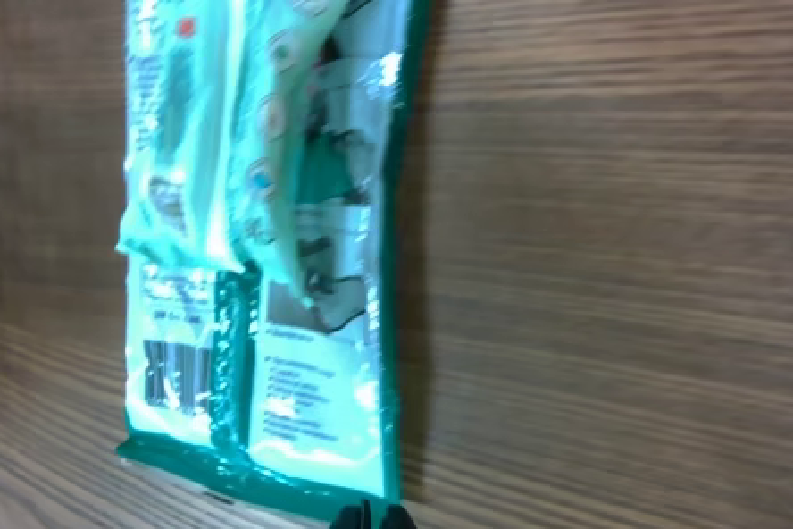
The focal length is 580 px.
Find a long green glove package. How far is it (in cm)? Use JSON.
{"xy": [274, 79], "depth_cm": 17.0}
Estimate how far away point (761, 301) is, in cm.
16.0
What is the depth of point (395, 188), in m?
0.20
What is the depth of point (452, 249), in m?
0.20
